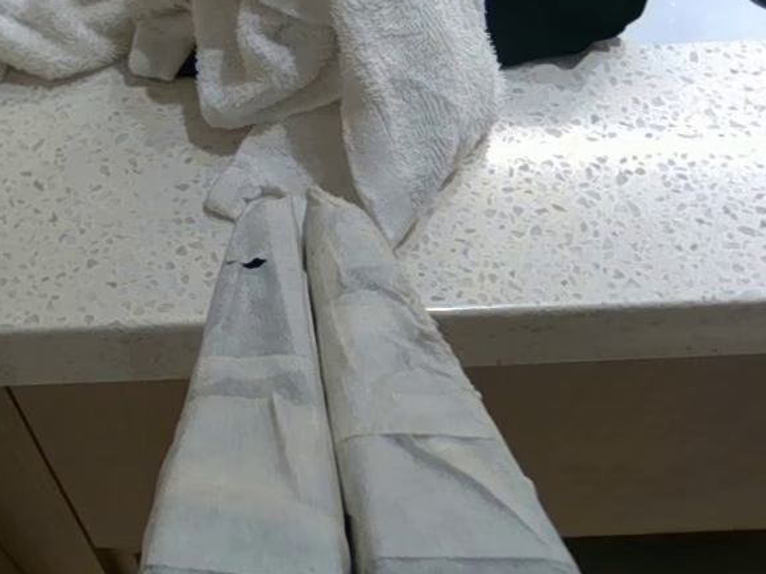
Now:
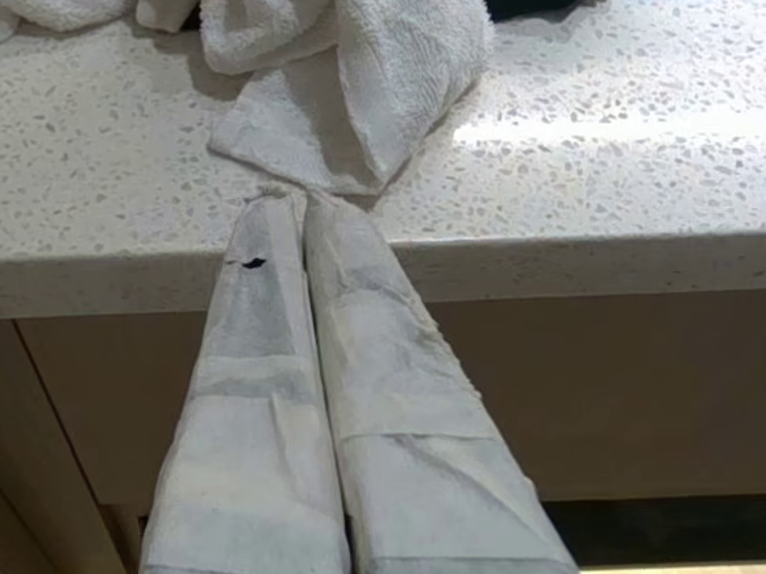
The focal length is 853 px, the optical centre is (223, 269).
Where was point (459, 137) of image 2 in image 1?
[469, 195]
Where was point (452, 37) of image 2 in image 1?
[461, 95]
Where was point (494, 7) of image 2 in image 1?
[504, 57]
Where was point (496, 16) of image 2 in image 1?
[506, 64]
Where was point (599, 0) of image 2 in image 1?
[613, 44]
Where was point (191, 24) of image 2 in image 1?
[186, 72]
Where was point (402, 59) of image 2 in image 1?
[409, 119]
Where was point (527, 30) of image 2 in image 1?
[538, 78]
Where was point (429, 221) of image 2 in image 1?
[438, 289]
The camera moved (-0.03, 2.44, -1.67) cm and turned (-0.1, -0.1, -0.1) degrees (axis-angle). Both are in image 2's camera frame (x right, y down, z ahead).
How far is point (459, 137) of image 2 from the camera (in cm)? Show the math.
Match in image 1: (469, 195)
Lens distortion: small
Without the rotation = (469, 195) rotated by (0.1, 0.1, 0.1) degrees = (471, 194)
Parallax in y = 194 - 137 = 57 px
Pixels from centre = 194 - 269 = -75 px
Depth = (focal length * move down - pixels from centre * move ahead) / parallax = (853 * 2.44 - (-75) * (-1.67)) / 57 = (2081.32 - 125.25) / 57 = 1956.07 / 57 = 34.3 cm
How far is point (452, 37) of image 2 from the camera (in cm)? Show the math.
Match in image 1: (461, 95)
Lens distortion: small
Without the rotation = (461, 95) rotated by (0.1, 0.1, 0.1) degrees = (463, 94)
Parallax in y = 94 - 37 = 57 px
Pixels from centre = 94 - 269 = -175 px
Depth = (focal length * move down - pixels from centre * move ahead) / parallax = (853 * 2.44 - (-175) * (-1.67)) / 57 = (2081.32 - 292.25) / 57 = 1789.07 / 57 = 31.4 cm
